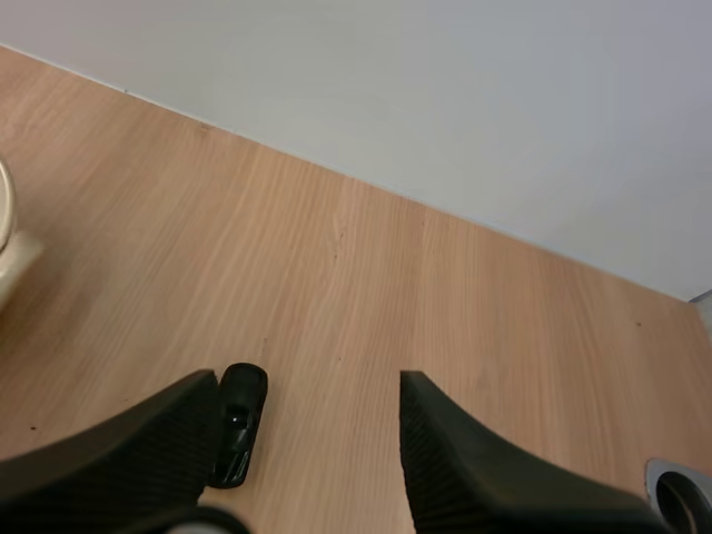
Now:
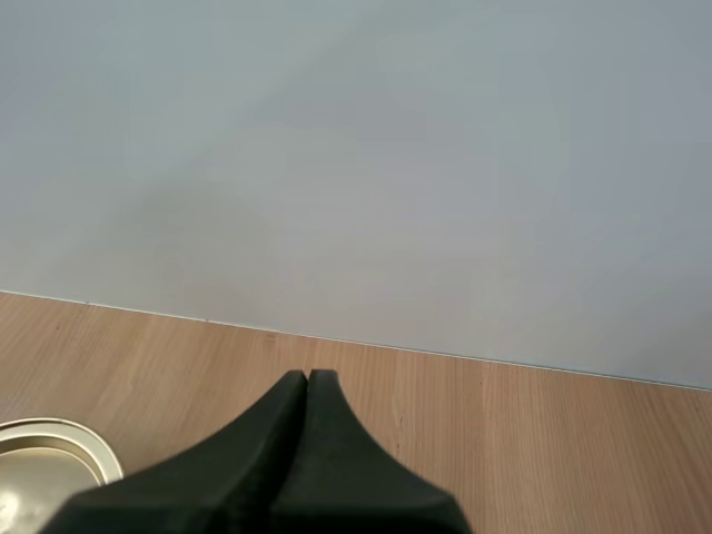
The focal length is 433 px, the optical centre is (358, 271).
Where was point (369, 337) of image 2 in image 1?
[319, 153]
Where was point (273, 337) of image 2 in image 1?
[207, 129]
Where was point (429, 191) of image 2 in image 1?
out of view
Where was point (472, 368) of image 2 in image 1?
[416, 209]
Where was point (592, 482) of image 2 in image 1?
[509, 320]
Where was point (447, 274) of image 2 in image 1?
[432, 77]
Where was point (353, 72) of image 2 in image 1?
out of view
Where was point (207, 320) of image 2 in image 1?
[126, 92]
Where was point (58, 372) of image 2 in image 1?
out of view
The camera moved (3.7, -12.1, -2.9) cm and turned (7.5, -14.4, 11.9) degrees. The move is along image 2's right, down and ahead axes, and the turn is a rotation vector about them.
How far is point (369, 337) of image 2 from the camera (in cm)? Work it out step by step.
Match in image 1: (319, 153)
Lens distortion: small
With the camera's turn undone = (319, 153) rotated by (-7.5, 14.4, -11.9) degrees = (410, 211)
Shift in y = 211 - 337 = -126 px
Pixels from centre = 211 - 271 = -60 px
Depth = (focal length * move down - pixels from centre * move ahead) / shift = (433 * (-12.1) - (-60) * (-2.9)) / (-126) = (-5239.3 - 174) / (-126) = -5413.3 / (-126) = 43.0 cm
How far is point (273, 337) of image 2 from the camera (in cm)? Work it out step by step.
Match in image 1: (207, 129)
Lens distortion: small
With the camera's turn undone = (207, 129) rotated by (-7.5, 14.4, -11.9) degrees = (306, 216)
Shift in y = 216 - 337 = -121 px
Pixels from centre = 216 - 271 = -55 px
Depth = (focal length * move down - pixels from centre * move ahead) / shift = (433 * (-12.1) - (-55) * (-2.9)) / (-121) = (-5239.3 - 159.5) / (-121) = -5398.8 / (-121) = 44.6 cm
